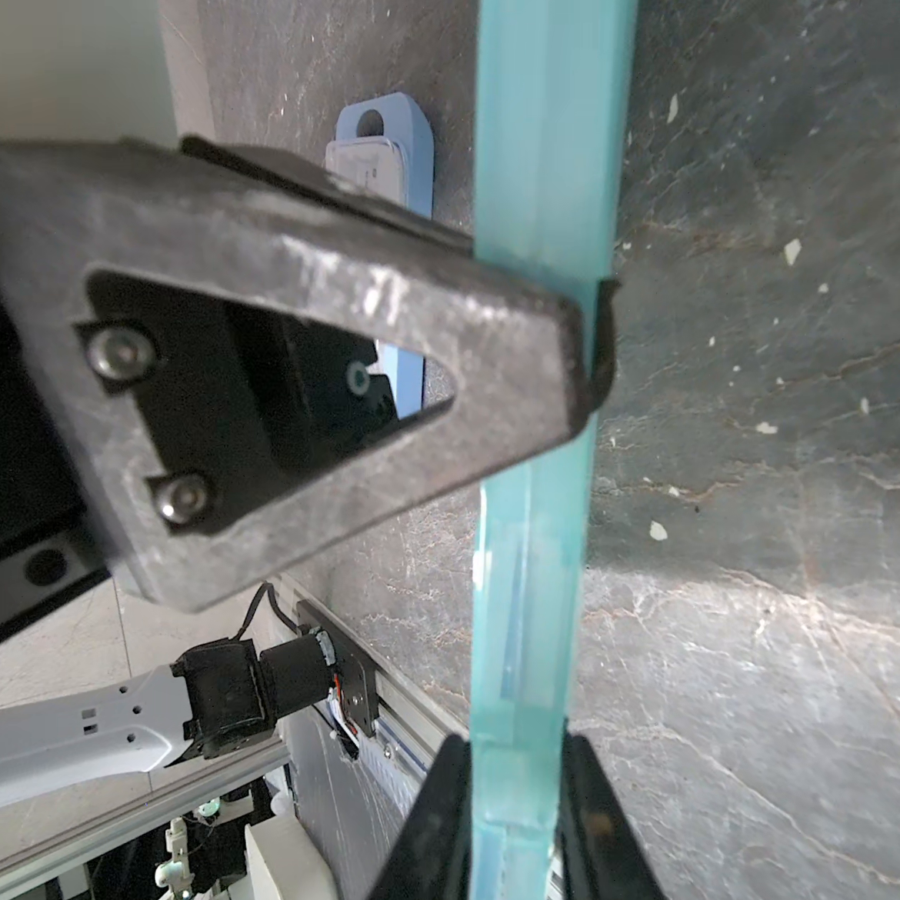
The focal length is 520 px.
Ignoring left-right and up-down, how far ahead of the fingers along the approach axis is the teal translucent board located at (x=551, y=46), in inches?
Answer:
Estimated 0.4 in.
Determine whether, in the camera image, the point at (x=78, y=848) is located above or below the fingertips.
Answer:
The point at (x=78, y=848) appears below the fingertips in the camera image.
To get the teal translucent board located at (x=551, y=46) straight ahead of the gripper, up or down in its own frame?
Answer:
It's up.
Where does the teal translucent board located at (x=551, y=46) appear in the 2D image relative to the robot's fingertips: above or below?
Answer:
The teal translucent board located at (x=551, y=46) appears above the robot's fingertips in the 2D image.
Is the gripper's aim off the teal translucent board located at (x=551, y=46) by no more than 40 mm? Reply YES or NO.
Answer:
NO.
